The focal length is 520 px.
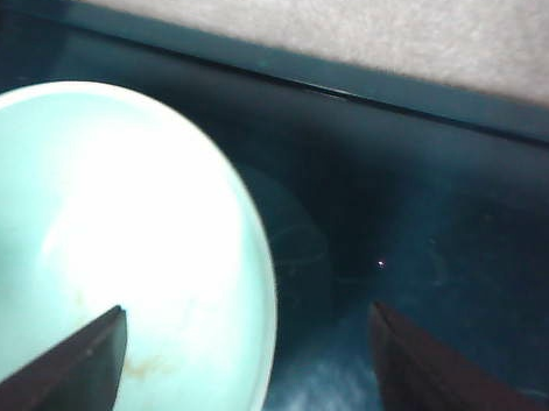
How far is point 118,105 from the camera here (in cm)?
14.7

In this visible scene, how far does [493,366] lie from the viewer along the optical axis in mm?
163

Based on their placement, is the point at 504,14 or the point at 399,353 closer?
the point at 399,353

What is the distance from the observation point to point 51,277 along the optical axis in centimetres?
18.5

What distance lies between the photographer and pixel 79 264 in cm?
18.6

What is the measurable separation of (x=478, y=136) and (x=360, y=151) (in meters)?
0.037

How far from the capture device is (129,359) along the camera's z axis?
0.180m

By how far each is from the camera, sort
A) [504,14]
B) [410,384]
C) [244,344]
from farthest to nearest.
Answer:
[504,14], [244,344], [410,384]

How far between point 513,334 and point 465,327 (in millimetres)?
13

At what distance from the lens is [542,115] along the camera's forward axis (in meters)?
0.165

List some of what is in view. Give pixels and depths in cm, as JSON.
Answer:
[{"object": "teal-green bowl", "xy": [40, 268], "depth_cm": 18.4}, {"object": "dark rectangular plate", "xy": [423, 210], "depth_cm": 17.2}]

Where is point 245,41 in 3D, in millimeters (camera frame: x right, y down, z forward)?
(-10, -59, 187)

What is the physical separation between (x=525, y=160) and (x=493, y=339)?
56 mm

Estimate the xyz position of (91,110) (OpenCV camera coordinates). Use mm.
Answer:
(-54, -29, 154)

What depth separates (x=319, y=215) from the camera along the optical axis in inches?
7.03

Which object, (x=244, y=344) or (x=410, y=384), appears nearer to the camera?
(x=410, y=384)

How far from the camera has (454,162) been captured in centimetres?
17.2

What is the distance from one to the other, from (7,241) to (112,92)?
0.073 metres
